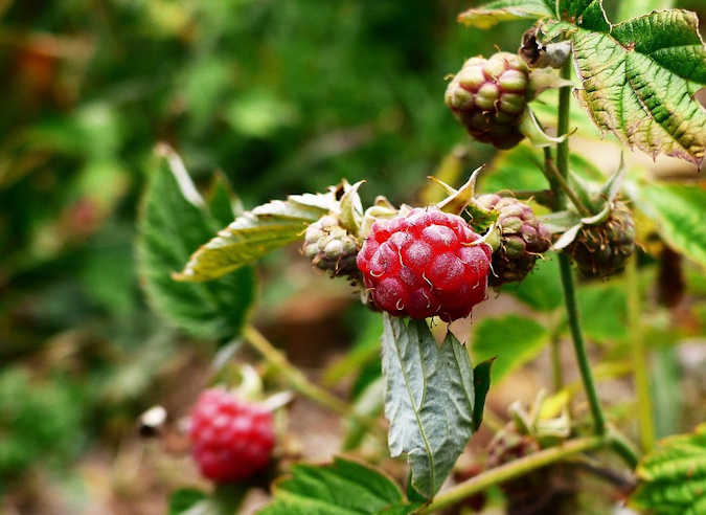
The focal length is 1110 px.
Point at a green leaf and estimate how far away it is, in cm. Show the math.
Location: (175, 248)
Opposite edges: (154, 173), (219, 338)
Size in the image = √((219 − 154)² + (338 − 173)²) = 177 px
Physical size ≈ 3.5 cm
Distance from the camera = focal length × physical size ÷ size in the image = 1110 × 3.5 ÷ 177 = 21.9 cm
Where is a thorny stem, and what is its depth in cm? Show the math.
Location: (568, 265)
Opposite edges: (565, 64), (596, 431)
Size in the image = √((596 − 565)² + (431 − 64)²) = 368 px
Physical size ≈ 5.6 cm
Distance from the camera = focal length × physical size ÷ size in the image = 1110 × 5.6 ÷ 368 = 16.9 cm
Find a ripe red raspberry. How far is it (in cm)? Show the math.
Location: (425, 265)
Opposite edges: (358, 254), (486, 275)
Size in the image = √((486 − 358)² + (275 − 254)²) = 130 px
Physical size ≈ 1.7 cm
Distance from the camera = focal length × physical size ÷ size in the image = 1110 × 1.7 ÷ 130 = 14.5 cm
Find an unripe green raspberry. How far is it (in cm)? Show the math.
Location: (491, 98)
Opposite edges: (491, 143), (492, 56)
Size in the image = √((492 − 491)² + (143 − 56)²) = 87 px
Physical size ≈ 1.2 cm
Distance from the camera = focal length × physical size ÷ size in the image = 1110 × 1.2 ÷ 87 = 15.3 cm
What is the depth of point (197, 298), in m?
0.226
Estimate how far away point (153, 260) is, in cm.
22.2
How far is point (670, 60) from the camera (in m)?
0.147
